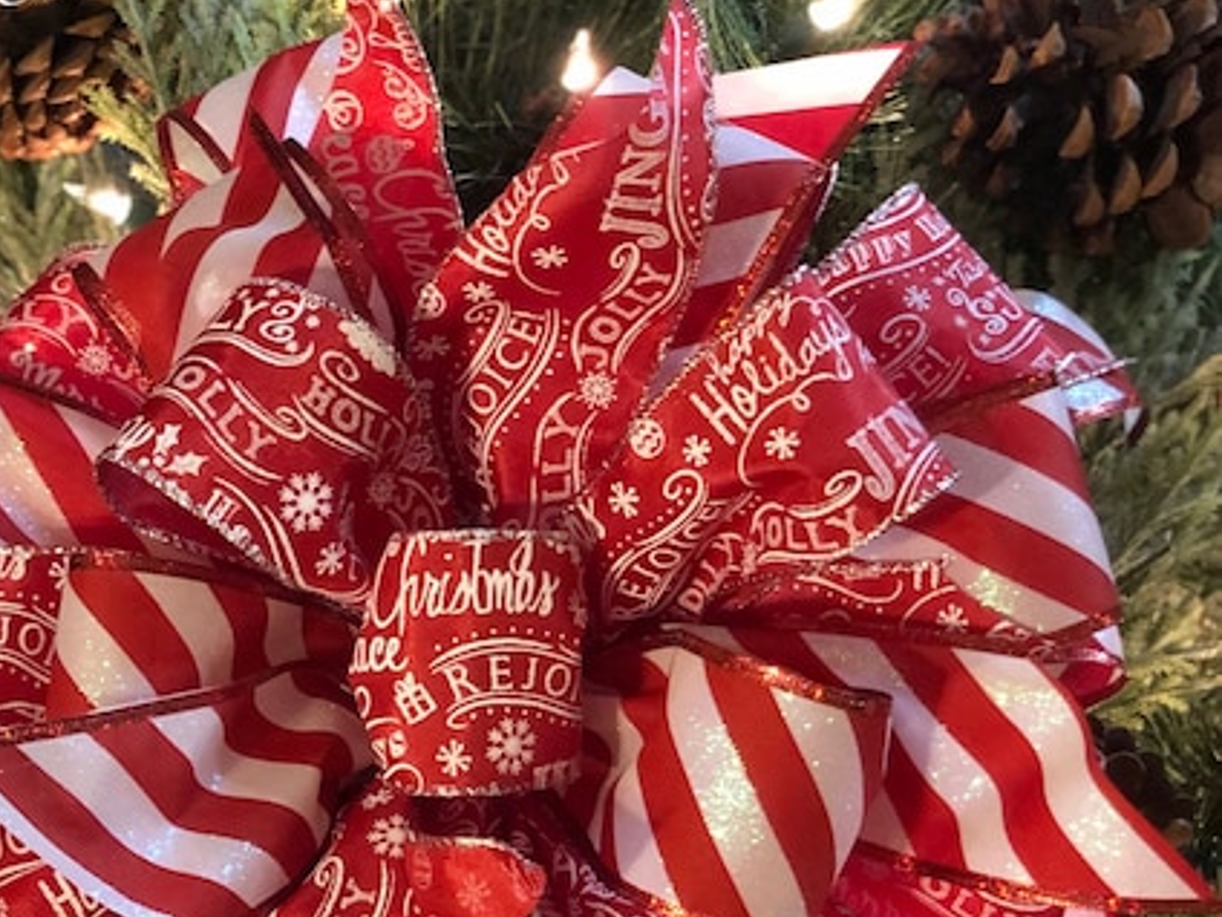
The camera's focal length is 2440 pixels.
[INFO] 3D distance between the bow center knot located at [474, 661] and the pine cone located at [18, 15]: 11 inches
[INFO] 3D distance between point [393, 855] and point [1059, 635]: 6 inches
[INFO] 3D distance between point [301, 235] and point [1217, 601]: 10 inches
